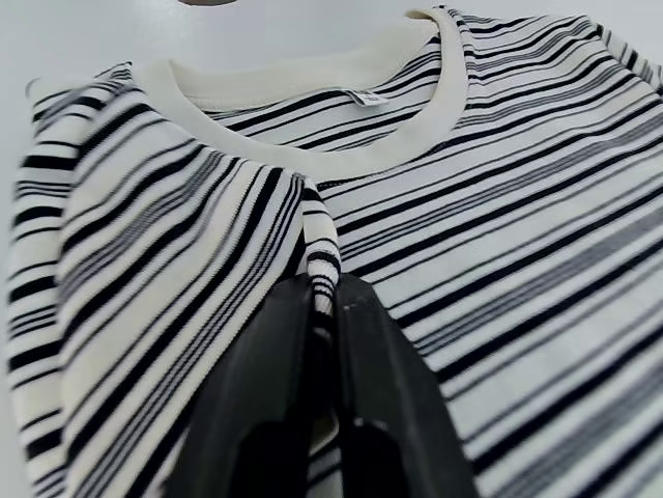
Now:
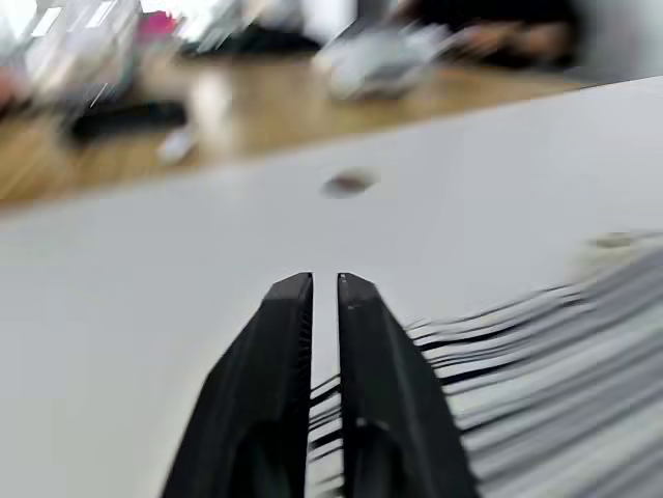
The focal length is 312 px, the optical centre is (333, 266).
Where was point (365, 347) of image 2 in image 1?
on the gripper
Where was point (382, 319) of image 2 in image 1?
on the gripper
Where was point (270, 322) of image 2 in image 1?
on the gripper
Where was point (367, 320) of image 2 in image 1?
on the gripper
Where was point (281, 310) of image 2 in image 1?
on the gripper
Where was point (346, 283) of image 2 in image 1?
on the gripper
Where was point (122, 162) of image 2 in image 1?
out of view
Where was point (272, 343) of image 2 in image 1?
on the gripper
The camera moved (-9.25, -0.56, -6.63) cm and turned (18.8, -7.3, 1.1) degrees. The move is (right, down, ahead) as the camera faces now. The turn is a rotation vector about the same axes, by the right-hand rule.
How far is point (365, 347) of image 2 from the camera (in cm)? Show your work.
Same point in image 1: it moves with the camera, so can't triangulate
Depth by eye: about 6.4 cm
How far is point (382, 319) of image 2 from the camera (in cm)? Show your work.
Same point in image 1: it moves with the camera, so can't triangulate
Depth by eye: about 7.0 cm
